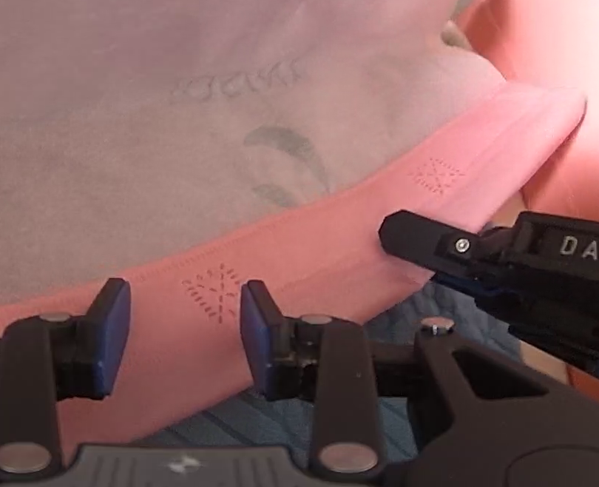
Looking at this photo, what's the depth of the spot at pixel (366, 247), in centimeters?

Roughly 22.4 cm

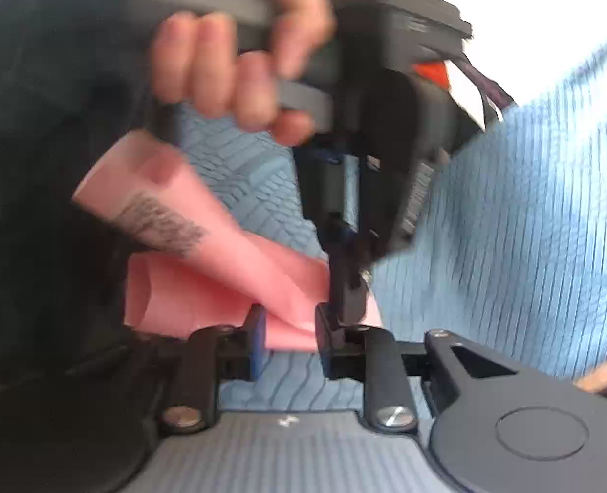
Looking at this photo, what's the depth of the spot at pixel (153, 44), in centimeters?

Roughly 13.1 cm

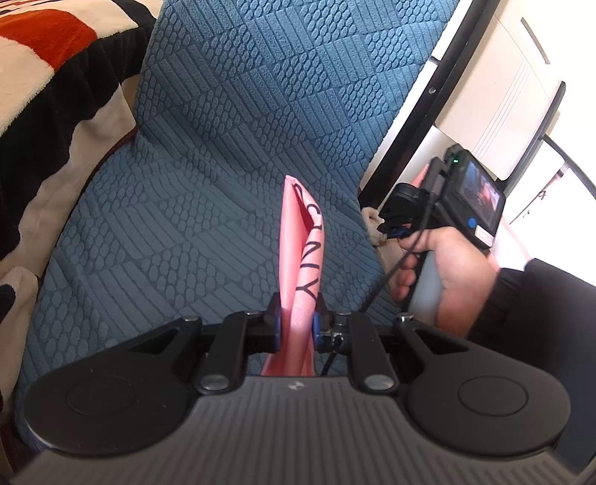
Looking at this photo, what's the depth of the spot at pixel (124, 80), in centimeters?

Roughly 24.3 cm

